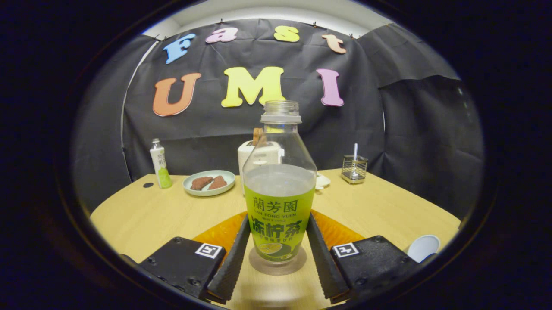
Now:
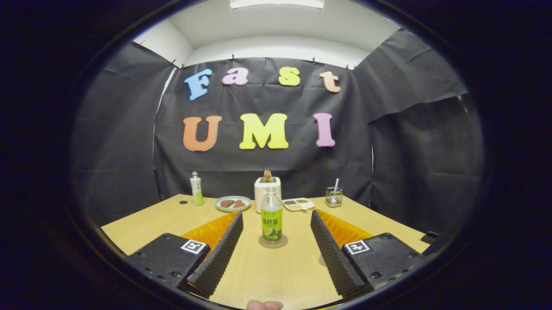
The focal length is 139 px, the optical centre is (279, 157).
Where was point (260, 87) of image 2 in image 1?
[251, 42]
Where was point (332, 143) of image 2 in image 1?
[340, 102]
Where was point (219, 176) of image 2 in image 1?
[195, 144]
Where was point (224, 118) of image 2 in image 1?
[204, 74]
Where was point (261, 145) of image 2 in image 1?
[250, 101]
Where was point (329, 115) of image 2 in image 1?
[336, 73]
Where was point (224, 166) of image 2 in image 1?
[201, 132]
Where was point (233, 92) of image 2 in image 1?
[217, 48]
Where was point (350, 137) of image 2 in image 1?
[359, 101]
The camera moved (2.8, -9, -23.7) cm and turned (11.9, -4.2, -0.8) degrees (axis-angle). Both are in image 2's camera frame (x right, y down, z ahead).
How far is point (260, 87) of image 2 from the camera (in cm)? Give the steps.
Match in image 1: (251, 42)
Lens distortion: too large to triangulate
Estimated depth: about 95.4 cm
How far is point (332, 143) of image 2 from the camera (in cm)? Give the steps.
Match in image 1: (340, 102)
Lens distortion: too large to triangulate
Estimated depth: about 100.8 cm
